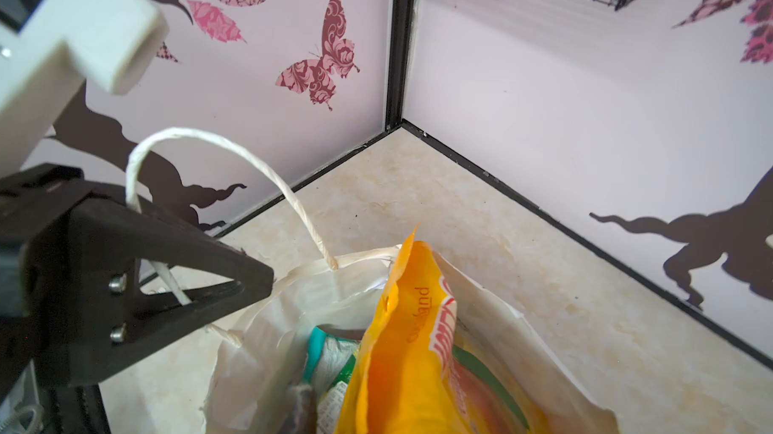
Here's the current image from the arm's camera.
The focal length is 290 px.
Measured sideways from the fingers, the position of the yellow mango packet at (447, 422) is 2.3 centimetres right.
